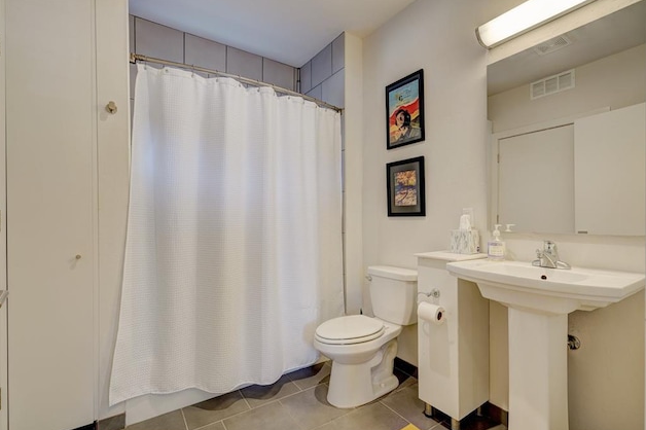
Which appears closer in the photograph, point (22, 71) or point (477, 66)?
point (22, 71)

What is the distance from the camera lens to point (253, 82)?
6.18ft

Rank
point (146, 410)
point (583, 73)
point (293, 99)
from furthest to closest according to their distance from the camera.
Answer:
point (293, 99)
point (146, 410)
point (583, 73)

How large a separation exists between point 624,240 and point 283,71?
8.77 feet

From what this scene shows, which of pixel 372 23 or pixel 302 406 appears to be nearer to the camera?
pixel 302 406

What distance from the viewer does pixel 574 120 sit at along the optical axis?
1.34 metres

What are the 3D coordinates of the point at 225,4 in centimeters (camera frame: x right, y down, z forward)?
(-64, -139, 202)

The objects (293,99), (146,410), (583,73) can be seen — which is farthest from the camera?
(293,99)

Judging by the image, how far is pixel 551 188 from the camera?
1.41 meters

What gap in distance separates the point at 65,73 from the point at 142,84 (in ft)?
1.01

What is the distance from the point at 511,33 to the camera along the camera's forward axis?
1.50 meters

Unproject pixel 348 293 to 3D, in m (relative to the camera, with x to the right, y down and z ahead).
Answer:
(0.20, 0.61, 2.37)

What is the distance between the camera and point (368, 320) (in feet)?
6.28

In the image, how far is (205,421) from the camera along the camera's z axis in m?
1.62

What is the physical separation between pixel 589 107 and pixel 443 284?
0.99 meters

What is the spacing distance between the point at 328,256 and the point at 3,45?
6.51 feet

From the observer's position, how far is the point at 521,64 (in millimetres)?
1506

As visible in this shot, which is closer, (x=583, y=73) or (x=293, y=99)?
(x=583, y=73)

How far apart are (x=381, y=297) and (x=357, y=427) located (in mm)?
730

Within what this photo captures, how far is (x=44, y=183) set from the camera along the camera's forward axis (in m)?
1.38

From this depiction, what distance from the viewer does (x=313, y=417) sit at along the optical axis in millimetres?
1649

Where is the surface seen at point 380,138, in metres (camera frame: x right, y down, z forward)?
(0.43, -0.57, 2.28)

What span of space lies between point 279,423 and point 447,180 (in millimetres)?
1637
